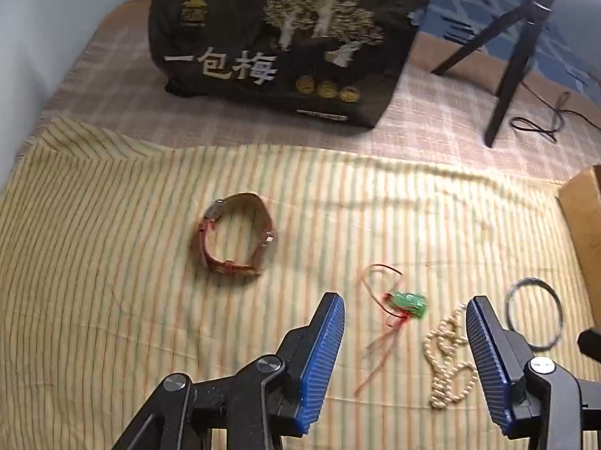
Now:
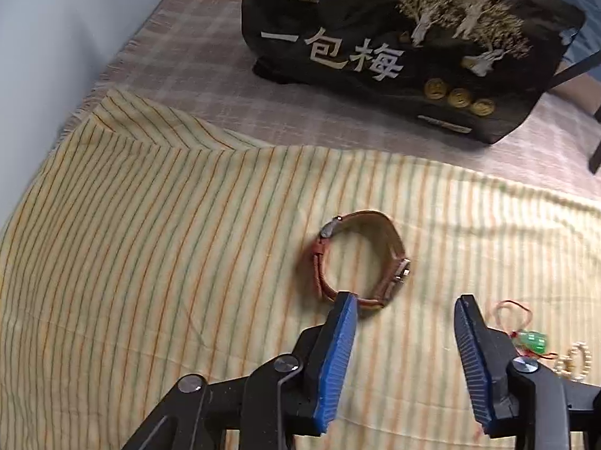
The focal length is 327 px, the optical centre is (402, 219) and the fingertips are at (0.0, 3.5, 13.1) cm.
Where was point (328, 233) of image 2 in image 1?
[212, 214]
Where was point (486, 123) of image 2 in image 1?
[361, 109]
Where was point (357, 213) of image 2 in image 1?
[233, 195]
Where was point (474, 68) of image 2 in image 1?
[336, 61]
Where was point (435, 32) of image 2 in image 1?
[300, 35]
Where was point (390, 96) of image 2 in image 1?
[271, 96]
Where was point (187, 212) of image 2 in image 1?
[111, 209]
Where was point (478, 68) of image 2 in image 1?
[339, 61]
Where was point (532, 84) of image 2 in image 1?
[390, 67]
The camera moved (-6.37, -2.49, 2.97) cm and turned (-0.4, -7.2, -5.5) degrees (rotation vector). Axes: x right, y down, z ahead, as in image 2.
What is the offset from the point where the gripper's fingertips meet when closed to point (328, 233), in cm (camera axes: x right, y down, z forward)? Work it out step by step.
Match in image 1: (212, 214)
Lens distortion: too large to triangulate
Estimated depth ≈ 18.4 cm
Right of the camera = (x - centre x) * depth / focal length = (328 - 402) * 18.4 / 327 = -4.2 cm
Down from the camera = (y - centre y) * depth / focal length = (233 - 219) * 18.4 / 327 = 0.8 cm
From the fingertips = (right, down, depth) - fingertips = (-4.2, 0.8, 18.4) - (0.0, 3.5, 13.1) = (-4.2, -2.7, 5.3) cm
Is that point where the fingertips would close? no
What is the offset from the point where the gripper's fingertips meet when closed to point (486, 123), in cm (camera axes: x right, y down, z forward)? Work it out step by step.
Match in image 1: (361, 109)
Lens distortion: too large to triangulate
Estimated depth ≈ 25.5 cm
Right of the camera ≈ 7.0 cm
Down from the camera ≈ -7.9 cm
From the fingertips = (right, down, depth) - fingertips = (7.0, -7.9, 25.5) - (0.0, 3.5, 13.1) = (7.0, -11.4, 12.4) cm
Is that point where the fingertips would close? no
